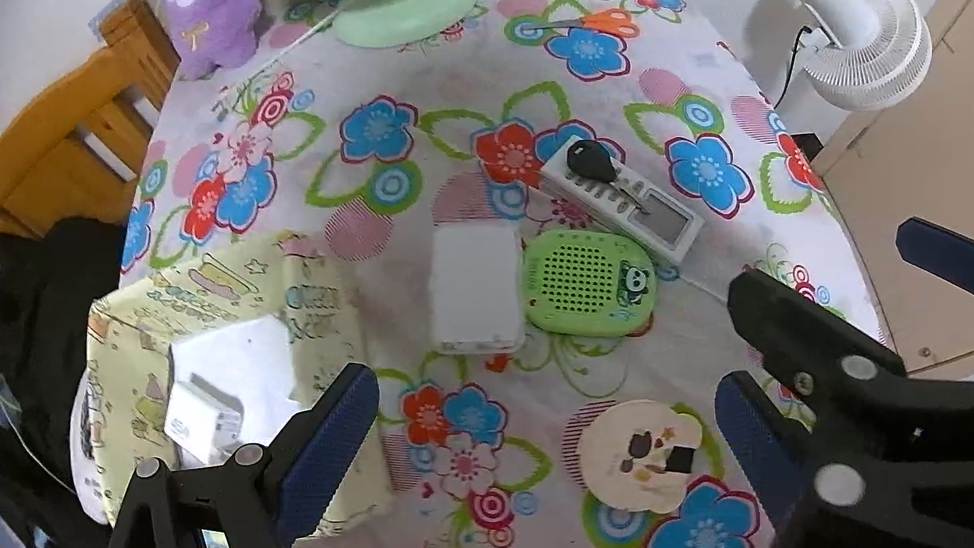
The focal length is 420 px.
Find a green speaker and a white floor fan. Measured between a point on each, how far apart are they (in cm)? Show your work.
Green speaker: at (587, 282), depth ≈ 28.1 cm
White floor fan: at (864, 36), depth ≈ 46.9 cm
Gap across the image ≈ 63.5 cm
Depth gap = 46.9 − 28.1 = 18.8 cm
Total distance = √(gap across the image² + depth gap²) = √(63.5² + 18.8²) = 66.2 cm
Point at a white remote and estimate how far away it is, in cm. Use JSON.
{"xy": [628, 201], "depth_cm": 29.1}
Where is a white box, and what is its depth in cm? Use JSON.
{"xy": [476, 289], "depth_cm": 25.0}
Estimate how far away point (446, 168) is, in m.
0.317
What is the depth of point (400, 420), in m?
0.241
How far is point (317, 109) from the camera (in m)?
0.340
